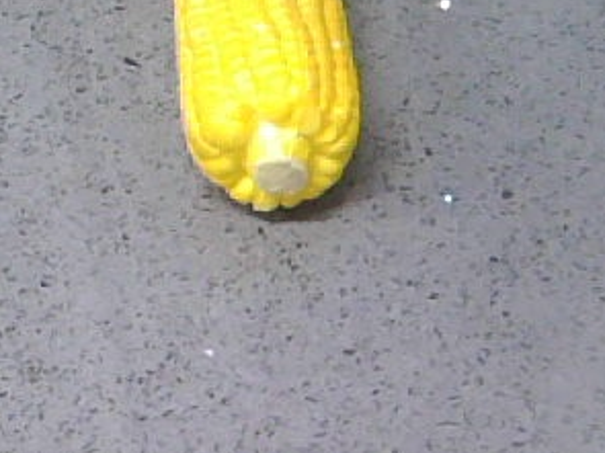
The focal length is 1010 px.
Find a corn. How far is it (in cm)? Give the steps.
Location: (269, 72)
Edges: (180, 54), (349, 44)
Span in the image = sqrt((349 - 180)**2 + (54 - 44)**2) = 169 px
Real span ~ 4.7 cm
Distance from the camera = focal length * real span / span in the image = 1010 * 4.7 / 169 = 28.1 cm
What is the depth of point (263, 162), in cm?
26.8
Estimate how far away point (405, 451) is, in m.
0.260
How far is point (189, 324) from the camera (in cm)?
27.9
